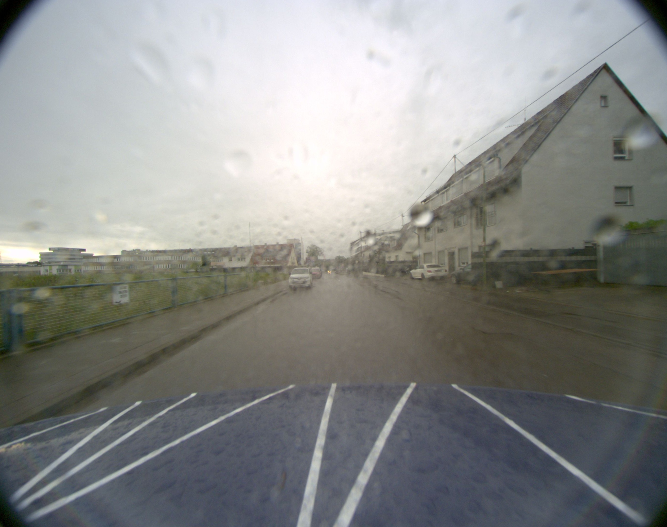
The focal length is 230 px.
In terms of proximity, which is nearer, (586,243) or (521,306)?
(521,306)

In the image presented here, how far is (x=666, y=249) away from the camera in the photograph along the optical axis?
8999 millimetres

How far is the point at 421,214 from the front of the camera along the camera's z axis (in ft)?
95.3

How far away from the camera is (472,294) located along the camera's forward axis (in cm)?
1155

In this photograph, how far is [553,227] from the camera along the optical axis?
13418mm

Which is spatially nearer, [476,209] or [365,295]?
[365,295]

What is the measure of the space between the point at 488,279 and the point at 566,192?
306 inches

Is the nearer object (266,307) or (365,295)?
(266,307)

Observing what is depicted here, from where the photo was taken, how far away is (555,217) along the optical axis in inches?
528

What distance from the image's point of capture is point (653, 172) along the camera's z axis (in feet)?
44.4

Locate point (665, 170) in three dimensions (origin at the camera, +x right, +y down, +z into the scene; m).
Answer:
(19.21, -5.55, 13.60)

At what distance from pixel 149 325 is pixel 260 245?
66755 millimetres

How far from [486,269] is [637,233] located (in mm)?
5721

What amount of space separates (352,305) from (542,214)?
41.5ft

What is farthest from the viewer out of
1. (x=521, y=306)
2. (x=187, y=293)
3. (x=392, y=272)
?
(x=392, y=272)

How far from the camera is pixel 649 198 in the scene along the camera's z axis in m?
13.6

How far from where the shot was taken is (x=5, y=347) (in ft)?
12.8

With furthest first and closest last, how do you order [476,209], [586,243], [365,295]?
[476,209]
[586,243]
[365,295]

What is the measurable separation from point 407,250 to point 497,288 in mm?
26362

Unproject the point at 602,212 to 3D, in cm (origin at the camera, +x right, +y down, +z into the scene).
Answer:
(1540, -308, 1347)

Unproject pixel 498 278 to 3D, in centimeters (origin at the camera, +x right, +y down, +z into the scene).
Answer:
(787, 61, 1125)

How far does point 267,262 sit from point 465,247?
182 feet

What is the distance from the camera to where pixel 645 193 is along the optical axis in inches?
533
